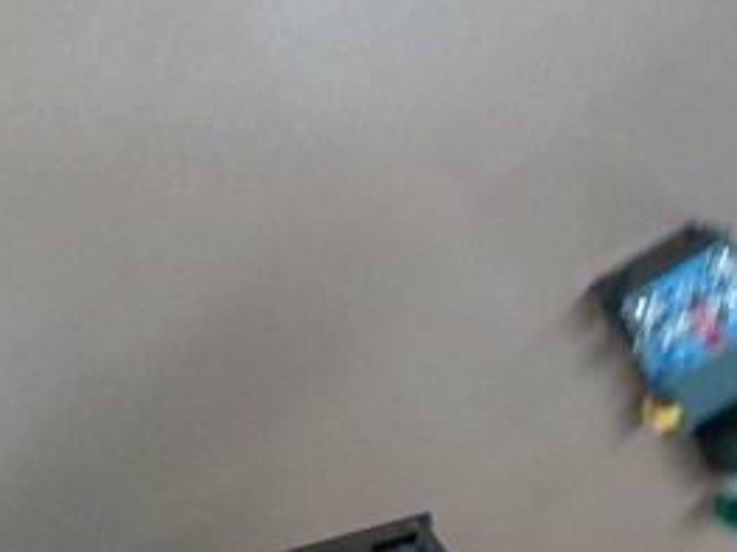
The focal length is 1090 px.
From the lens, the green-capped button at <721, 399> is about 27.1 cm away.
In this image, the depth of pixel <259, 337> is roughly 28.7 cm.
The estimated depth of pixel <444, 119> from the camera is 28.0 cm.
The estimated distance from the green-capped button at <721, 399> to pixel <60, 116> is 17.9 cm.
Looking through the camera, pixel <60, 116> is about 27.3 cm away.
From where the picture was taken, pixel <166, 113> is about 27.4 cm away.
From the viewpoint of this photo, pixel <559, 9> is 27.7 cm away.
